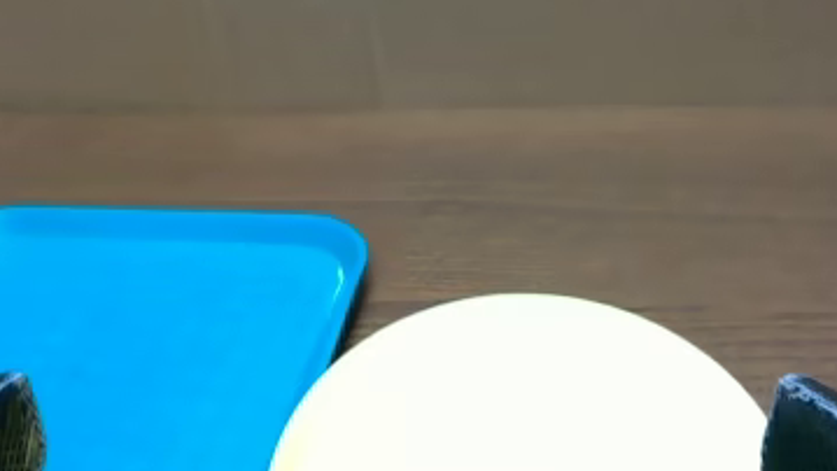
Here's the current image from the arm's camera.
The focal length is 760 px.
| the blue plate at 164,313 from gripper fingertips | 355 millimeters |
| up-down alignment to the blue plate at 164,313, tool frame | 192 millimeters down |
